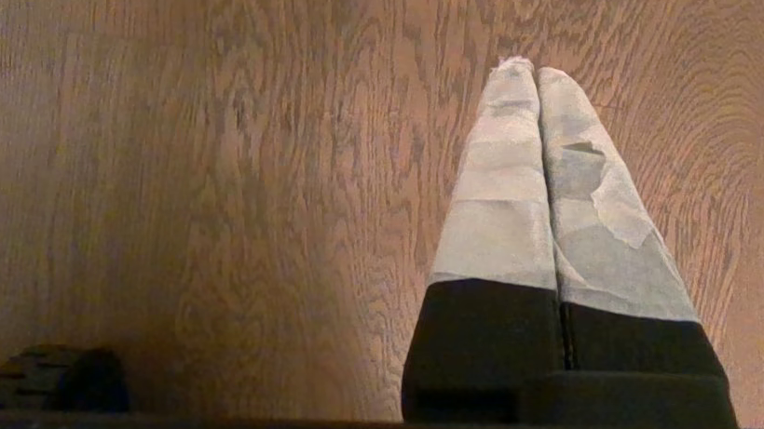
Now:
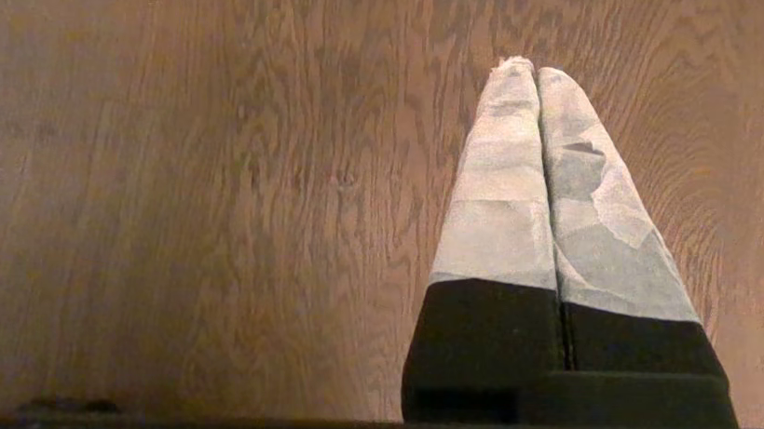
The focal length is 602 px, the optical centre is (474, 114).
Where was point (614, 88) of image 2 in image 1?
[640, 17]
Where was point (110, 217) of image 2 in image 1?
[87, 159]
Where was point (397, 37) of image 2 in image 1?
out of view
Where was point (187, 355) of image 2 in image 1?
[181, 300]
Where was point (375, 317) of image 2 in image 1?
[375, 264]
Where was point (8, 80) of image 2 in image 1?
out of view
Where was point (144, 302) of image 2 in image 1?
[132, 247]
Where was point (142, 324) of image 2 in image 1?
[131, 269]
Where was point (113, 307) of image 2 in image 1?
[99, 252]
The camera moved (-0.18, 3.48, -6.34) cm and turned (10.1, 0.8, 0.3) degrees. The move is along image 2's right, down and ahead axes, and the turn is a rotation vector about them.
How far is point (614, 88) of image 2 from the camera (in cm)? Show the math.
In image 1: (640, 17)
Lens distortion: small
Corrected for the turn = (640, 17) rotated by (-10.1, -0.8, -0.3) degrees = (629, 123)
Disparity in y = 123 − 88 = 35 px
Pixels from centre = 123 − 114 = 9 px
Depth = (focal length × move down − pixels from centre × move ahead) / disparity = (602 × 3.48 − 9 × (-6.34)) / 35 = (2094.96 − (-57.06)) / 35 = 2152.02 / 35 = 61.5 cm
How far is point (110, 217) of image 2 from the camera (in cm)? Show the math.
In image 1: (87, 159)
Lens distortion: small
Corrected for the turn = (87, 159) rotated by (-10.1, -0.8, -0.3) degrees = (64, 271)
Disparity in y = 271 − 217 = 54 px
Pixels from centre = 271 − 114 = 157 px
Depth = (focal length × move down − pixels from centre × move ahead) / disparity = (602 × 3.48 − 157 × (-6.34)) / 54 = (2094.96 − (-995.38)) / 54 = 3090.34 / 54 = 57.2 cm
